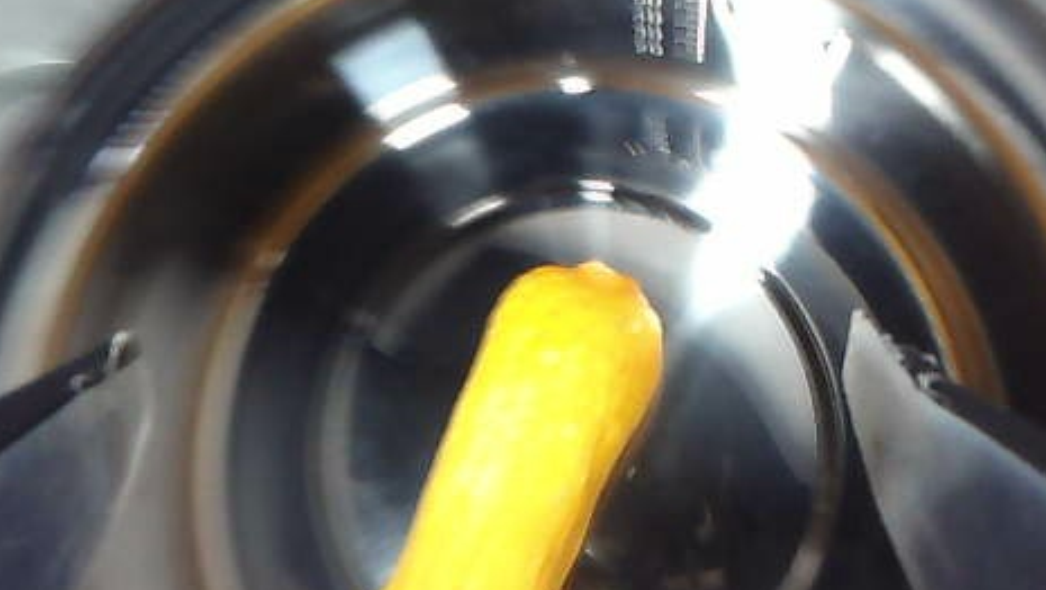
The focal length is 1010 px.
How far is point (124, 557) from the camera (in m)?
0.20
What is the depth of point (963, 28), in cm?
17.5
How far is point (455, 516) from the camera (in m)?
0.21
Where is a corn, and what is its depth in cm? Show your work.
Position in the image: (523, 476)
Edges: (429, 470), (585, 535)
Size in the image = √((585 − 429)² + (535 − 470)²) = 169 px
True size ≈ 3.6 cm
Depth = focal length × true size / size in the image = 1010 × 3.6 / 169 = 21.5 cm
